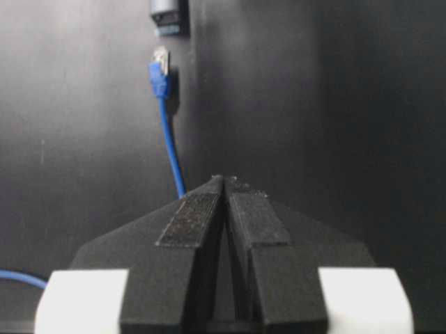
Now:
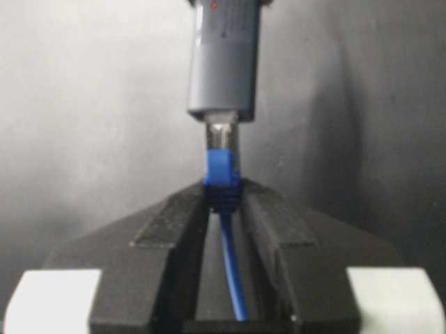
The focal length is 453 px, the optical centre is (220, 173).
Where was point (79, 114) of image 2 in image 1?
out of view
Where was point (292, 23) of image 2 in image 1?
out of view
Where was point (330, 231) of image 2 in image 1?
on the gripper
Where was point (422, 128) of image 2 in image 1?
out of view
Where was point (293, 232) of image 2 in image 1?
on the gripper
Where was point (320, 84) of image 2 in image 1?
out of view
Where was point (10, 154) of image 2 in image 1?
[14, 0]
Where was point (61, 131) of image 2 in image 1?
out of view
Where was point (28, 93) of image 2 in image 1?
out of view
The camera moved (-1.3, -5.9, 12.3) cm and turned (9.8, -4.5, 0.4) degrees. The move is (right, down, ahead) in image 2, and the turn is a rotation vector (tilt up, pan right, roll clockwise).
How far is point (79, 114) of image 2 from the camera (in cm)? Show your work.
Match in image 1: out of view, so can't triangulate
Depth by eye ≈ 25.3 cm
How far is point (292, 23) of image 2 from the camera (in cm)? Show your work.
Match in image 1: out of view, so can't triangulate
Depth by eye ≈ 24.9 cm
